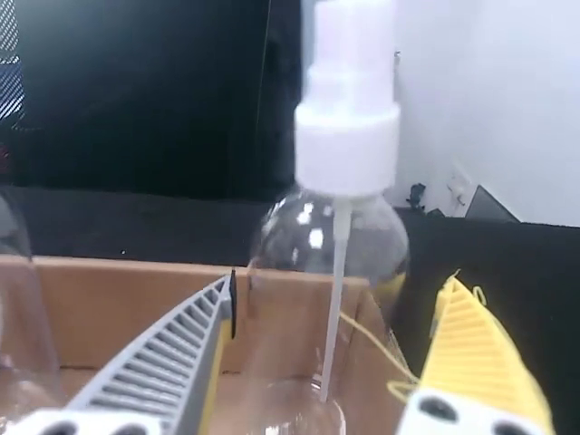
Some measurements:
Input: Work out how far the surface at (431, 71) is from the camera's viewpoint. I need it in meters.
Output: Around 1.366 meters.
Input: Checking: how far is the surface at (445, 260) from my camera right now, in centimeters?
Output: Roughly 27.2 centimeters from the viewpoint.
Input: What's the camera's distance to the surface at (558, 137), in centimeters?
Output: Roughly 92.4 centimeters.
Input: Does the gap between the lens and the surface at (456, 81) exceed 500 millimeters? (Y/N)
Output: Y
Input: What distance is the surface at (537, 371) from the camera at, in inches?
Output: I'd say 7.8 inches.
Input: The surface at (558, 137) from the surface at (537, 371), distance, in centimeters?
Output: About 91.4 centimeters apart.
